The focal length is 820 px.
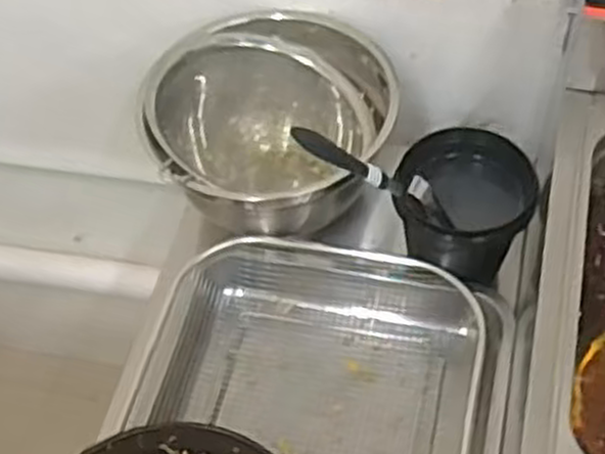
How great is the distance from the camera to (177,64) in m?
0.788

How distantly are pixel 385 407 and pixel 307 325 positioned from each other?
0.107 meters

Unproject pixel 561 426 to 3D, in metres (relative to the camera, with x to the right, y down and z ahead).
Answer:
(0.162, 0.125, 0.502)

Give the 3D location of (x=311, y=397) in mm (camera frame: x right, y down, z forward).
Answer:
(8, 152, 720)

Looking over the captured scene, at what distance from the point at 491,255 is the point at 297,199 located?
182 millimetres

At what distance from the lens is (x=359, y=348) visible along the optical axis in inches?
29.19

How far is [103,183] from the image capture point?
1.192m

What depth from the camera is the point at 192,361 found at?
0.739 metres

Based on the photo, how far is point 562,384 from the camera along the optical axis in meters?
0.517

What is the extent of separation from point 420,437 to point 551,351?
193 millimetres

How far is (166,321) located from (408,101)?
1.188 feet

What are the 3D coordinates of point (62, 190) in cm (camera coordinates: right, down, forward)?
(-35.0, -5.0, 122.0)

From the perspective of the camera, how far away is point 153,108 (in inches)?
30.28

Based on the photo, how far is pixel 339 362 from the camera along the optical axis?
73.6 cm

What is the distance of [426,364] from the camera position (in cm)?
72.0

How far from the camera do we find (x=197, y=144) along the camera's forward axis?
801 millimetres
